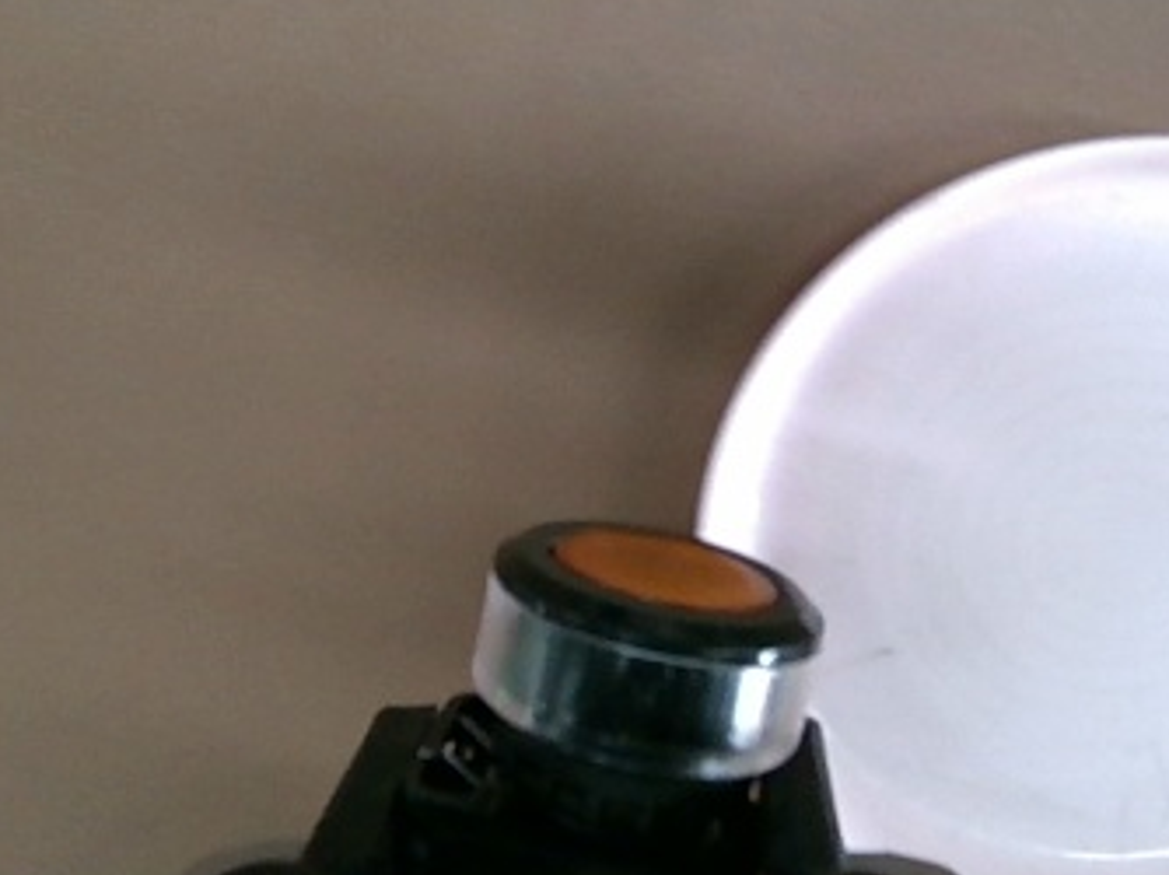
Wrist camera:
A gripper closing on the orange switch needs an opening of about 3.3 cm.
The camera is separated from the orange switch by 12.8 cm.
